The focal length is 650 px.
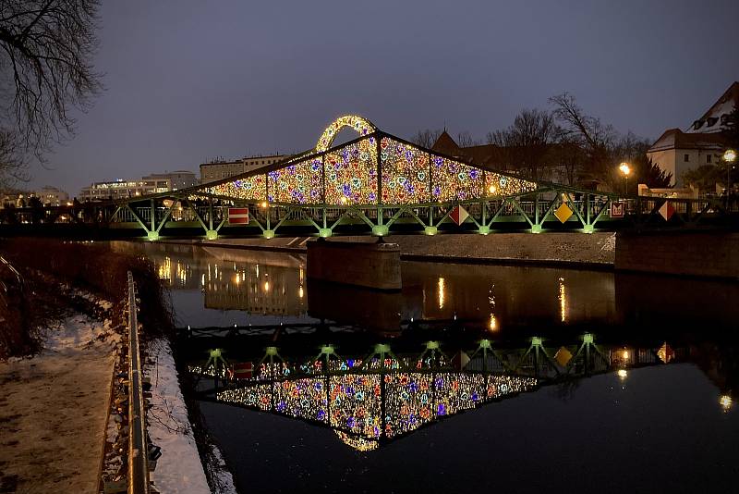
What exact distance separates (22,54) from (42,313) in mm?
7755

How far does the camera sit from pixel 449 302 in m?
36.2

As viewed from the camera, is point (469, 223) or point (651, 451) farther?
point (469, 223)

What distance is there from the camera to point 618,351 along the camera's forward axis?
23953mm

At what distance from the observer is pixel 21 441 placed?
9.78m

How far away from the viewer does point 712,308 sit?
1264 inches

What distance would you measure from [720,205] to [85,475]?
158 ft

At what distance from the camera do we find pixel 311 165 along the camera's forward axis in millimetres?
47219

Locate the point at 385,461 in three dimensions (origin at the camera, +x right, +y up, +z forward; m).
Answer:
(0.32, -4.27, 13.00)

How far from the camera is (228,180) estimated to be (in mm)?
43688

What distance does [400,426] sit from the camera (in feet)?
49.6

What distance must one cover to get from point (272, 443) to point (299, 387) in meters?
5.13

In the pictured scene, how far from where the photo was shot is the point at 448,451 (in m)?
13.5

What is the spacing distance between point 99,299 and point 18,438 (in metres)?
13.5

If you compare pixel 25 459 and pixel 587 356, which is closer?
pixel 25 459

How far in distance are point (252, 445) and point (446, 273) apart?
38.3m

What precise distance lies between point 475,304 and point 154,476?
2724 centimetres

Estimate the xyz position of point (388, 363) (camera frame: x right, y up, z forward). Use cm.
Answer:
(65, -399, 2239)

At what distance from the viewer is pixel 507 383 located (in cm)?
1958

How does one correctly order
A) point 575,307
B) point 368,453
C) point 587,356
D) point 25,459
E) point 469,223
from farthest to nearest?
point 469,223 > point 575,307 > point 587,356 > point 368,453 > point 25,459

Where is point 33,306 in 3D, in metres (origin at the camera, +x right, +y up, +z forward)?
(-9.66, -1.71, 18.72)

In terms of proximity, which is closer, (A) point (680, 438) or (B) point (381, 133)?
(A) point (680, 438)

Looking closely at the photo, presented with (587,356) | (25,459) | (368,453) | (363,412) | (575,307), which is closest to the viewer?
(25,459)
